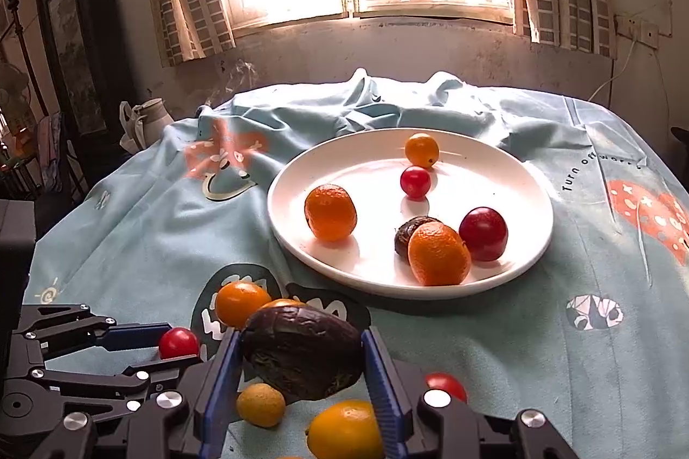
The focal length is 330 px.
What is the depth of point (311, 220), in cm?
25.7
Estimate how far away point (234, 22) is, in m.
1.06
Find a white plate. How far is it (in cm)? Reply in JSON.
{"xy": [515, 202], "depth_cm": 26.7}
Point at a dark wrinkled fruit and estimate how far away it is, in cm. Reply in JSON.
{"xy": [301, 352], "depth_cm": 10.3}
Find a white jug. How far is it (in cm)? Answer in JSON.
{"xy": [147, 118], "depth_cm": 96.0}
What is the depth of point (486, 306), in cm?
20.3
